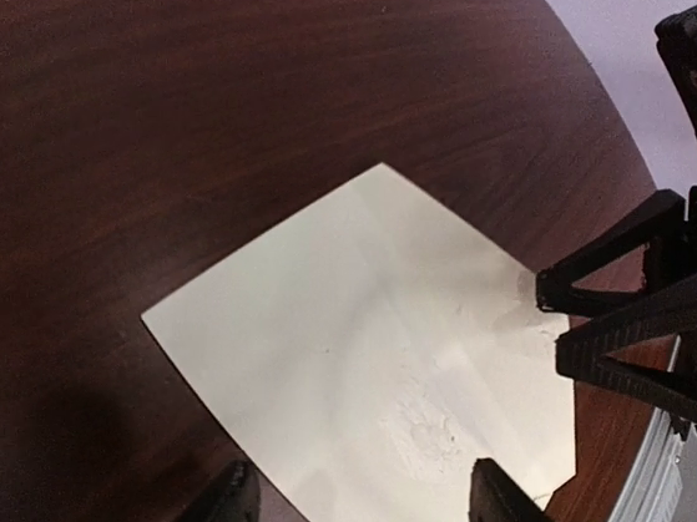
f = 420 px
How far away from the viewer does the surface at (140, 512) sit? -> 112 millimetres
How far away from the viewer does the surface at (137, 335) sit? -> 129 millimetres
How far away from the viewer does the surface at (258, 20) sit? -> 189 millimetres
